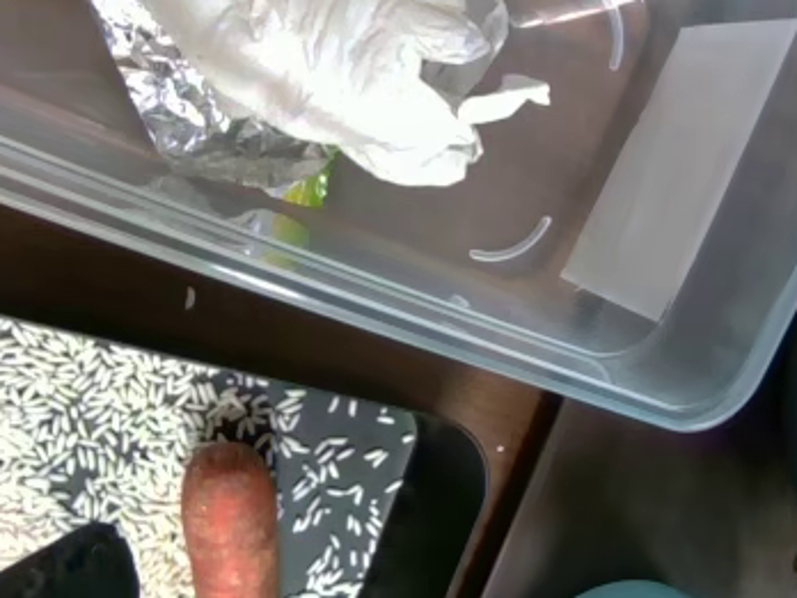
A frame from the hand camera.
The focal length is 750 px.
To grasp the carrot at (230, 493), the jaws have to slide left.
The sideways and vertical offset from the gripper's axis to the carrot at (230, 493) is 65 mm to the left and 71 mm down.
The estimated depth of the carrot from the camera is 211 mm.
